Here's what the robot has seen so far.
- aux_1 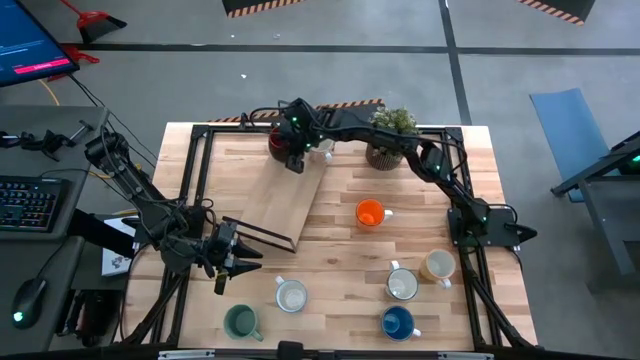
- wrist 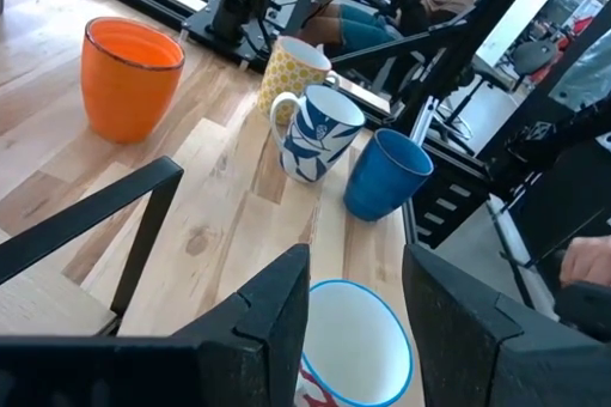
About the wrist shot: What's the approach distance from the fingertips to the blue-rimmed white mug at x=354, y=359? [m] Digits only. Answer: 0.090
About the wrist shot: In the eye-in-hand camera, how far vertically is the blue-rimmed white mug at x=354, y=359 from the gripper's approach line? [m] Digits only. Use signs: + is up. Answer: -0.119
